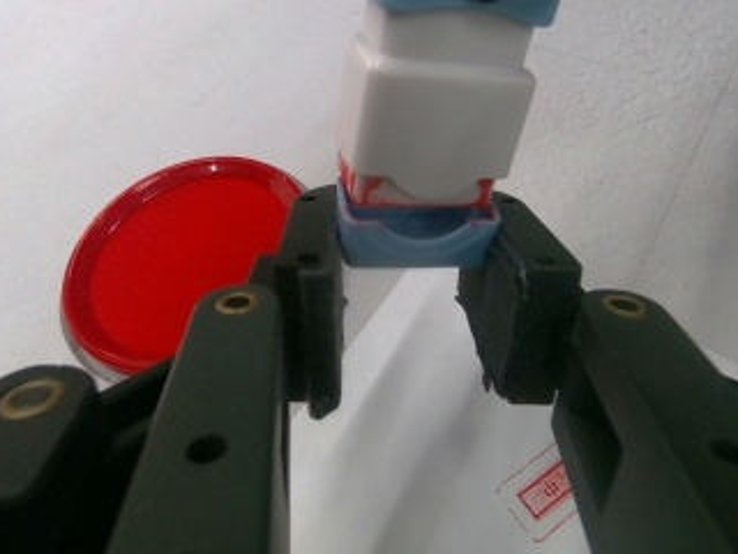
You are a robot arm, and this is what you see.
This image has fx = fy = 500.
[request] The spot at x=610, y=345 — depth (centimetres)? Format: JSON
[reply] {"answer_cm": 6.7}
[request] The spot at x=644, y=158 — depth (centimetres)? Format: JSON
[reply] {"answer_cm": 16.0}
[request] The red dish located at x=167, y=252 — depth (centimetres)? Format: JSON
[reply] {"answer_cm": 15.0}
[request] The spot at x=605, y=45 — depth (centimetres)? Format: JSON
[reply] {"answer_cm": 19.4}
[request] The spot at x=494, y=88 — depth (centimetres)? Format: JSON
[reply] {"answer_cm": 7.9}
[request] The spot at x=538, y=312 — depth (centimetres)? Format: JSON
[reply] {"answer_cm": 8.0}
